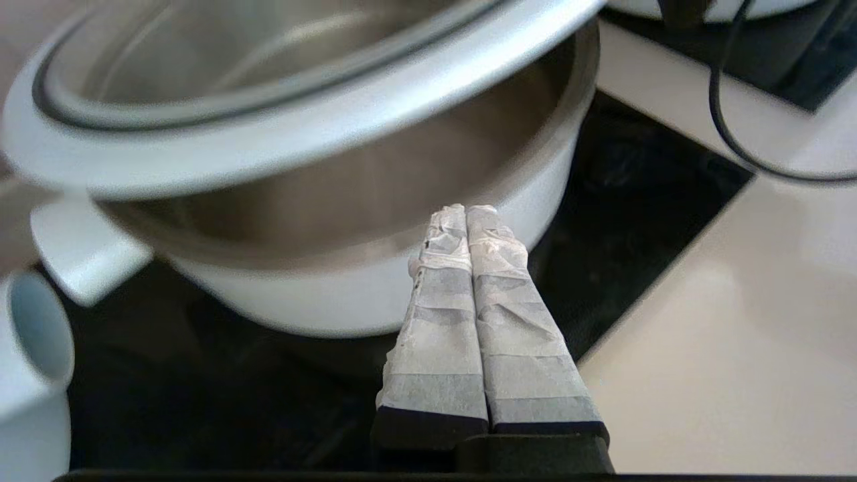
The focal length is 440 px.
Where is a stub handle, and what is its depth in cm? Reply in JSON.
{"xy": [80, 248], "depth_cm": 23.3}
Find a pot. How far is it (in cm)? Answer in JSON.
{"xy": [334, 295], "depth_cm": 22.6}
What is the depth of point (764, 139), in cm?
33.7
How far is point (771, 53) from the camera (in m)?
0.382
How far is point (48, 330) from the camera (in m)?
0.238
